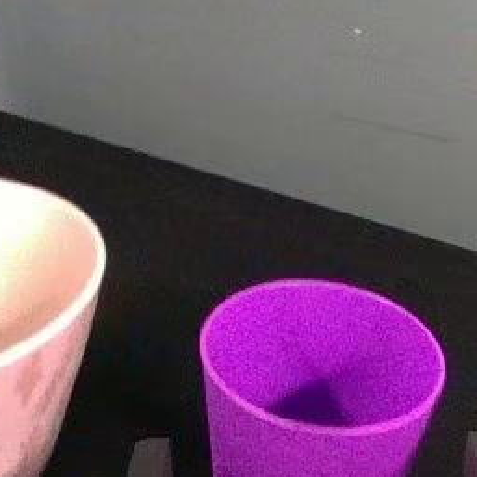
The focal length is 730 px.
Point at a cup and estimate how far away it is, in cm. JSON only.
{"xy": [325, 375], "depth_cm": 23.1}
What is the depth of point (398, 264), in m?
0.399
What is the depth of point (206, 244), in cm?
40.4
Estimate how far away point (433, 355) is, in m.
0.195
